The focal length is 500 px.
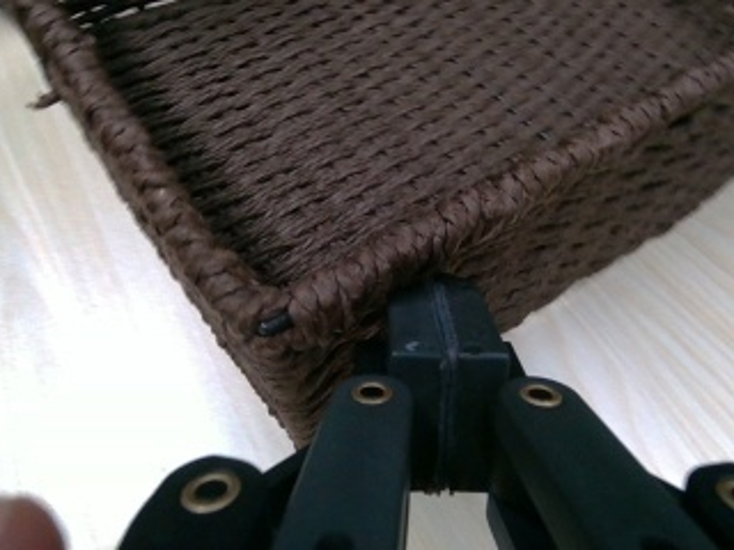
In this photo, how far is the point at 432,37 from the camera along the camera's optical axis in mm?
282

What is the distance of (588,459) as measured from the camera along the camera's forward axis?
5.7 centimetres

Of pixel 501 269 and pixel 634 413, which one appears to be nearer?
pixel 501 269

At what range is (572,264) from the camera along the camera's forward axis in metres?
0.19

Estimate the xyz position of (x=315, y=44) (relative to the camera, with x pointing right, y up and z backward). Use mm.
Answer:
(-28, 127, -274)

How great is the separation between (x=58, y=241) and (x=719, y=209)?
1.032 feet

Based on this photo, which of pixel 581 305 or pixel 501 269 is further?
pixel 581 305

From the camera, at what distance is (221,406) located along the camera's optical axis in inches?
7.48

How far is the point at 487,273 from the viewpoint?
140 mm

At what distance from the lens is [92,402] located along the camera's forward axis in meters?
0.19

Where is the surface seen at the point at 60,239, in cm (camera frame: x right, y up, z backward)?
(-13.4, 1.6, -22.0)

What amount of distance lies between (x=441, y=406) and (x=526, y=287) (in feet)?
0.37

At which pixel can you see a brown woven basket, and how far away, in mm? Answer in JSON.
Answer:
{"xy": [407, 127], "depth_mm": 247}

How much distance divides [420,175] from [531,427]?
0.18 metres

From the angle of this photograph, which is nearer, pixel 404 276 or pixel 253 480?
pixel 253 480

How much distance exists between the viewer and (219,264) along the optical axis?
3.48 inches

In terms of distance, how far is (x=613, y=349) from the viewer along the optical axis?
20.8 cm

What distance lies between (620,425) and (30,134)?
11.80 inches
